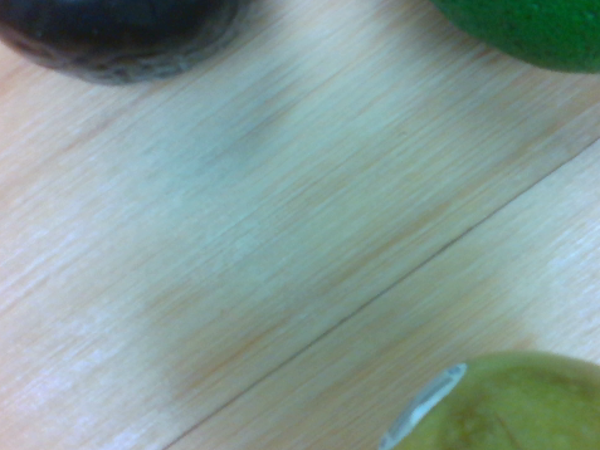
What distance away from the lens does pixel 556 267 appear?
0.630 ft

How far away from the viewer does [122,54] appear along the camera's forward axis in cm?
14.2

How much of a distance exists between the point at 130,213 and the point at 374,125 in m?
0.063

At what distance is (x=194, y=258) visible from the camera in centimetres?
18.7

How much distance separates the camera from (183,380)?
18.8 cm

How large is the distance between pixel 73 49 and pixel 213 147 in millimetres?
52

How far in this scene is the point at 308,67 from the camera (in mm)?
188

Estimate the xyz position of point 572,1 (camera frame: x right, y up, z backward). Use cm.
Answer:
(5.0, 4.1, -13.7)

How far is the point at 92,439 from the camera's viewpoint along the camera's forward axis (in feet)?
0.612

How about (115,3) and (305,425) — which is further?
(305,425)

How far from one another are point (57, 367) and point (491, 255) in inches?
4.29

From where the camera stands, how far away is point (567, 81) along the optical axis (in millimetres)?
191

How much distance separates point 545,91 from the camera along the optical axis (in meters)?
0.191

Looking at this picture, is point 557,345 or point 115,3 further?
point 557,345

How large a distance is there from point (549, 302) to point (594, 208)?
0.088 ft

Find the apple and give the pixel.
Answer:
[552, 449]

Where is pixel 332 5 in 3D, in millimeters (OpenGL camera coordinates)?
(8, 54, -188)

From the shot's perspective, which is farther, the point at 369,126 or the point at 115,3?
the point at 369,126
